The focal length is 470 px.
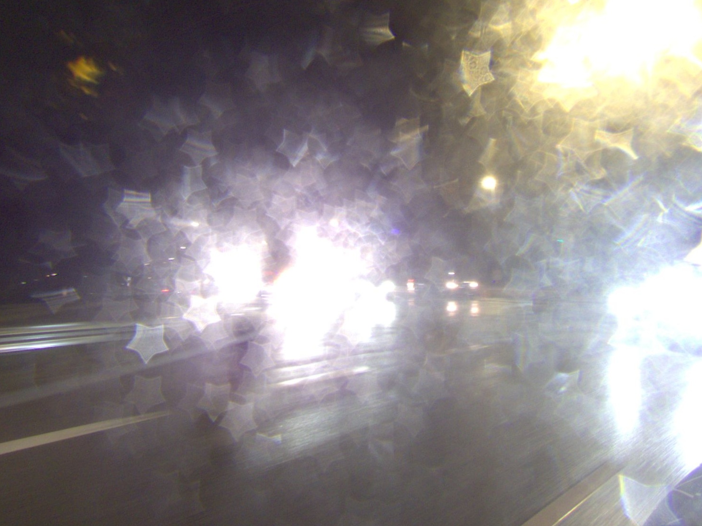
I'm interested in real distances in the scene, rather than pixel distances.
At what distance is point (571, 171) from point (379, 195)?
20442 mm

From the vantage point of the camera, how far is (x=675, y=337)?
9.22 meters

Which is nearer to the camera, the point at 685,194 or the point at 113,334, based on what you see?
the point at 113,334

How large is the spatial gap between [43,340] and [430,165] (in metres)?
69.2

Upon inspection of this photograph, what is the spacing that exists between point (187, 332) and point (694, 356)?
8299 mm

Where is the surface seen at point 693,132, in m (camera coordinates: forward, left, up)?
(49.04, -33.17, 12.24)

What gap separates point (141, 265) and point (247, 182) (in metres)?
64.6

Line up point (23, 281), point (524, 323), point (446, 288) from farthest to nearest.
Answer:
1. point (23, 281)
2. point (446, 288)
3. point (524, 323)

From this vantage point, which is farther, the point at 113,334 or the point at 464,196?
the point at 464,196

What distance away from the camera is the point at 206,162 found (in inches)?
636

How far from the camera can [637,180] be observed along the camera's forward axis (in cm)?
4186

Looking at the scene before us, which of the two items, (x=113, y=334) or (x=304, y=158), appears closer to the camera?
(x=113, y=334)

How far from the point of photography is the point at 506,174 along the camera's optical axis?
46258 mm

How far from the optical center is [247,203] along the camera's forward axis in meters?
16.1

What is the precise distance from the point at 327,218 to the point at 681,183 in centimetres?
4751

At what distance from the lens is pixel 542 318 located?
12.8 m

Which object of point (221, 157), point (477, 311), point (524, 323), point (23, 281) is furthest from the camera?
point (23, 281)

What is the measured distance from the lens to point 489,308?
52.6 feet

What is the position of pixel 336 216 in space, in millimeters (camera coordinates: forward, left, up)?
(77333, 2557, 7361)

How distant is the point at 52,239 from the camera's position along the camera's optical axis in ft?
198

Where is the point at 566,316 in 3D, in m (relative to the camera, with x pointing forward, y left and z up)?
(13.07, -5.63, -1.37)

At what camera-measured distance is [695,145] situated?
1833 inches

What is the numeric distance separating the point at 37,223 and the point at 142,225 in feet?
52.0
